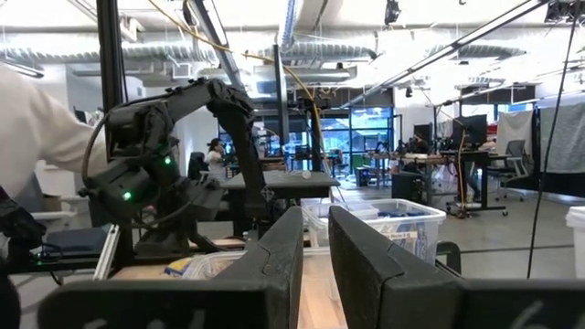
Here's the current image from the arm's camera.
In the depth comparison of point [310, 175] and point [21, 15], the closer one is point [310, 175].
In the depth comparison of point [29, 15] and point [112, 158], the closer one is point [112, 158].
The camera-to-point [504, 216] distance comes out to 404 centimeters.
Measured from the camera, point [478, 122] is 402 centimeters away.
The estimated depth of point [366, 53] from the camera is 458 centimeters.
